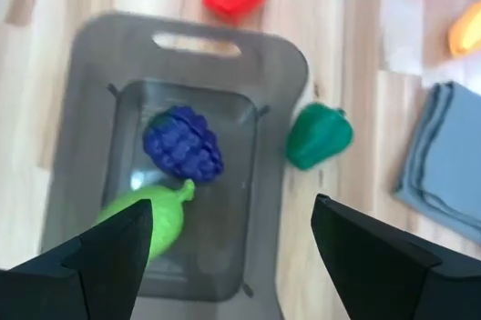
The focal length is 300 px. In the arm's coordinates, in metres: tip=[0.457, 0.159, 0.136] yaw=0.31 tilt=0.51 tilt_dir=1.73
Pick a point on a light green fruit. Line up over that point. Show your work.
Light green fruit: pixel (168, 217)
Spot straight below the gripper: (203, 208)
Offset right in the picture ≈ -0.027 m
Offset up in the picture ≈ -0.005 m
Picture right, in the arm's axes = (cos(yaw), sin(yaw)) = (cos(0.31), sin(0.31)) = (0.952, 0.305)
Picture up, in the arm's axes = (-sin(yaw), cos(yaw)) = (-0.305, 0.952)
Move = offset right × picture right + offset up × picture up = -0.027 × (0.952, 0.305) + (-0.005) × (-0.305, 0.952) = (-0.024, -0.013) m
New position = tip + move = (0.457, 0.159) + (-0.024, -0.013) = (0.433, 0.146) m
Length of the move = √((-0.024)² + (-0.013)²) = 0.027 m
Lined up already (within 0.02 m)? 0.027 ≥ 0.02, so no
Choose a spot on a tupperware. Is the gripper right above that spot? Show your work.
Tupperware: pixel (92, 129)
Spot straight below the gripper: (203, 208)
Offset right in the picture ≈ -0.090 m
Offset up in the picture ≈ 0.063 m
Picture right, in the arm's axes = (cos(yaw), sin(yaw)) = (cos(0.31), sin(0.31)) = (0.952, 0.305)
Picture up, in the arm's axes = (-sin(yaw), cos(yaw)) = (-0.305, 0.952)
Move = offset right × picture right + offset up × picture up = -0.090 × (0.952, 0.305) + 0.063 × (-0.305, 0.952) = (-0.105, 0.033) m
New position = tip + move = (0.457, 0.159) + (-0.105, 0.033) = (0.352, 0.192) m
Length of the move = √((-0.105)² + 0.033²) = 0.110 m
Lined up (within 0.02 m)? 0.110 ≥ 0.02, so no
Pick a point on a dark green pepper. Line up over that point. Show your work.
Dark green pepper: pixel (319, 135)
Spot straight below the gripper: (203, 208)
Offset right in the picture ≈ 0.082 m
Offset up in the picture ≈ 0.052 m
Picture right, in the arm's axes = (cos(yaw), sin(yaw)) = (cos(0.31), sin(0.31)) = (0.952, 0.305)
Picture up, in the arm's axes = (-sin(yaw), cos(yaw)) = (-0.305, 0.952)
Move = offset right × picture right + offset up × picture up = 0.082 × (0.952, 0.305) + 0.052 × (-0.305, 0.952) = (0.062, 0.075) m
New position = tip + move = (0.457, 0.159) + (0.062, 0.075) = (0.519, 0.234) m
Length of the move = √(0.062² + 0.075²) = 0.097 m
Lined up already (within 0.02 m)? 0.097 ≥ 0.02, so no
